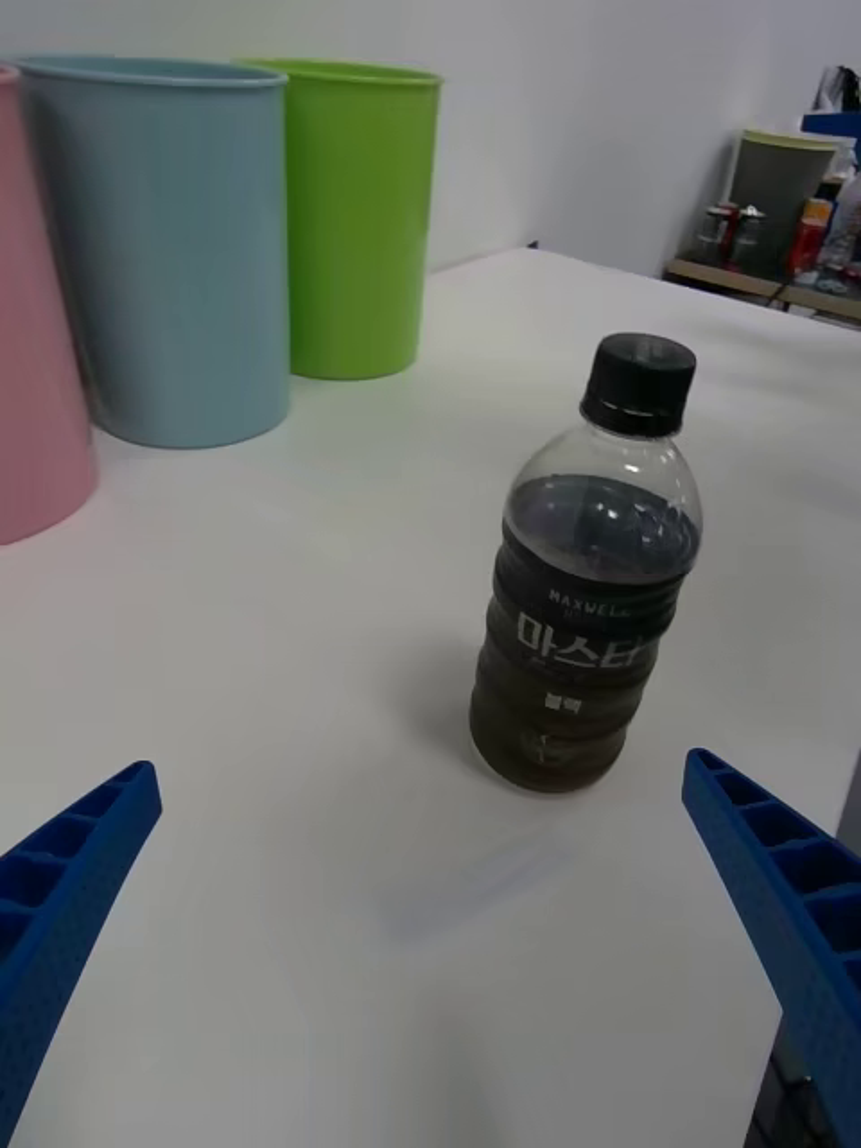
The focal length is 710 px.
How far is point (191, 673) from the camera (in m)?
0.341
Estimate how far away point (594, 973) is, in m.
0.242
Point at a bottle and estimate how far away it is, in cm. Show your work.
Location: (583, 600)
Edges: (501, 545), (684, 581)
Apparent size = √((684 - 501)² + (581 - 545)²) = 187 px
Real size ≈ 6.3 cm
Depth = focal length × real size / apparent size = 710 × 6.3 / 187 = 23.9 cm
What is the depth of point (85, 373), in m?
0.511
